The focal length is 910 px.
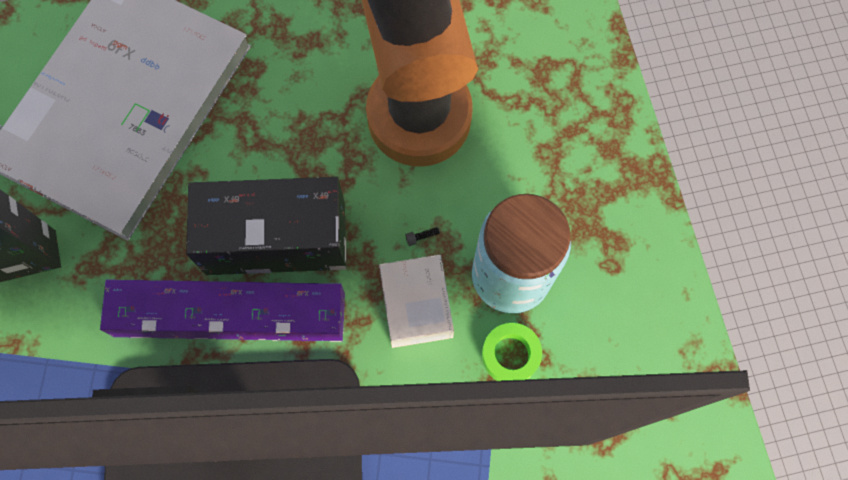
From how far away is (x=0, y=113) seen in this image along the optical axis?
34.48 inches

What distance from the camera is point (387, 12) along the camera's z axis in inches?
24.67

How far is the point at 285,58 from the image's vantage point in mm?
893

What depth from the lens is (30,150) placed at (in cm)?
84.0

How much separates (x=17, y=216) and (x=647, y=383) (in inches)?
23.33

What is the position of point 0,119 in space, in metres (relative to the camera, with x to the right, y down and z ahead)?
(-0.408, -0.116, 0.874)

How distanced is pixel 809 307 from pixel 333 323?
51.84 inches

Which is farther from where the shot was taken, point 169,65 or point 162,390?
point 169,65

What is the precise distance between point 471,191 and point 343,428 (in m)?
0.450

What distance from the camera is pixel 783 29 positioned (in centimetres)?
196.2

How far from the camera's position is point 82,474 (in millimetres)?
782

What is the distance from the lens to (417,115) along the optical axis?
0.795 meters

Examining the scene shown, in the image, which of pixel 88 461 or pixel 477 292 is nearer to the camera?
pixel 88 461

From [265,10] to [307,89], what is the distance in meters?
0.097

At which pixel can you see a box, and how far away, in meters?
(416, 301), 0.790 meters

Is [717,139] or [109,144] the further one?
[717,139]

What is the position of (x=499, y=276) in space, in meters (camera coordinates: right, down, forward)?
(0.059, 0.029, 0.713)

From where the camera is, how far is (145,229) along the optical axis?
0.844m
